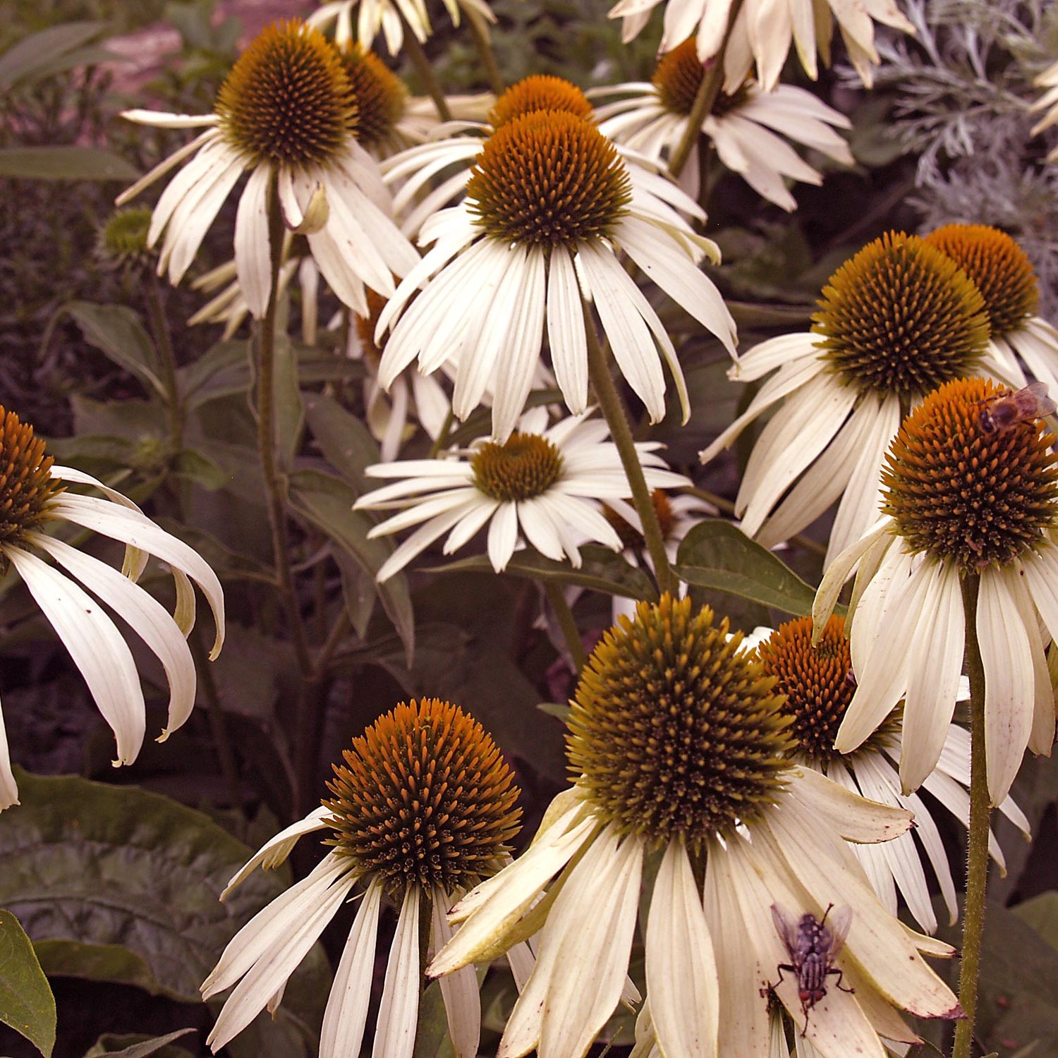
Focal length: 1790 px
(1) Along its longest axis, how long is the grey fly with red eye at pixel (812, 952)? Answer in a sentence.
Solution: The actual length of the grey fly with red eye at pixel (812, 952) is close to 1.7 cm.
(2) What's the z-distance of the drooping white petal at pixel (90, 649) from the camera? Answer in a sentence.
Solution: Seen from the camera, the drooping white petal at pixel (90, 649) lies at a depth of 26.0 cm.
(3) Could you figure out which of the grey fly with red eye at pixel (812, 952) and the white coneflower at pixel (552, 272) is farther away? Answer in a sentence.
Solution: When the grey fly with red eye at pixel (812, 952) and the white coneflower at pixel (552, 272) are compared by camera distance, the farther is the white coneflower.
